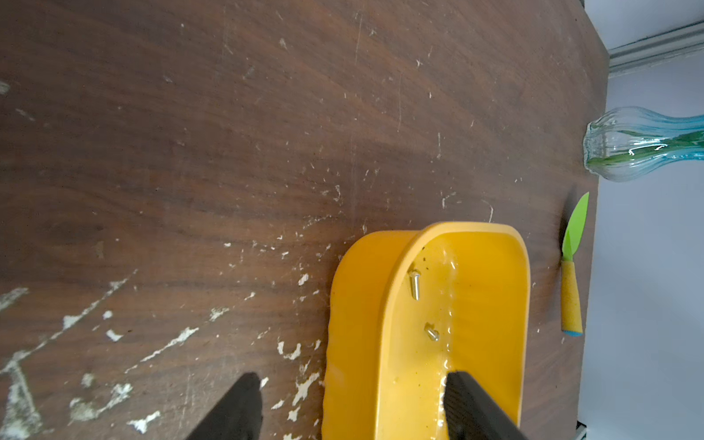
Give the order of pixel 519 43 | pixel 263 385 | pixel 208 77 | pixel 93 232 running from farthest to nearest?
pixel 519 43 → pixel 263 385 → pixel 208 77 → pixel 93 232

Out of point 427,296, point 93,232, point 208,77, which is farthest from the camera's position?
point 427,296

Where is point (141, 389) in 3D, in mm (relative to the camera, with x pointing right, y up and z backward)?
(-96, -72, -135)

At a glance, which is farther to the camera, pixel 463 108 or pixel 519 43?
pixel 519 43

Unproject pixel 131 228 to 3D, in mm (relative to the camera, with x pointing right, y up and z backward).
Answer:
(-97, -4, -129)

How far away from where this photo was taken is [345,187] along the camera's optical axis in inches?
7.90

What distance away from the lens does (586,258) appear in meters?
0.567

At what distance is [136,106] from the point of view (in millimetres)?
128

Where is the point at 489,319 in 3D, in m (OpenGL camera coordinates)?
(0.118, -0.080, -0.257)

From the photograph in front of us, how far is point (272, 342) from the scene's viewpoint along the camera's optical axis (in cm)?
17.4

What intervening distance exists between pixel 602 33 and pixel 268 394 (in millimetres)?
785

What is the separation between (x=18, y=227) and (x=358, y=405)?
0.160 metres

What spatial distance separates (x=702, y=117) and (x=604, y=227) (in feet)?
0.727

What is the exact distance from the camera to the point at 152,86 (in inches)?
5.17

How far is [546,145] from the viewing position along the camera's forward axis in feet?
1.345

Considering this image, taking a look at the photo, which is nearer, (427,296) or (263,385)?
(263,385)

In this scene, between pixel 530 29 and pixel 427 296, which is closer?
pixel 427 296

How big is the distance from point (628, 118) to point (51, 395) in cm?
69.1

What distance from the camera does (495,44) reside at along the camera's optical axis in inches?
12.30

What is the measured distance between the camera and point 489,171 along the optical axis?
1.049 feet

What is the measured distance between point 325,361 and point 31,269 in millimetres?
153

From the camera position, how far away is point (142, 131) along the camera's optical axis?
130 mm

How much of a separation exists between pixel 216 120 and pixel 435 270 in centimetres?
20.3
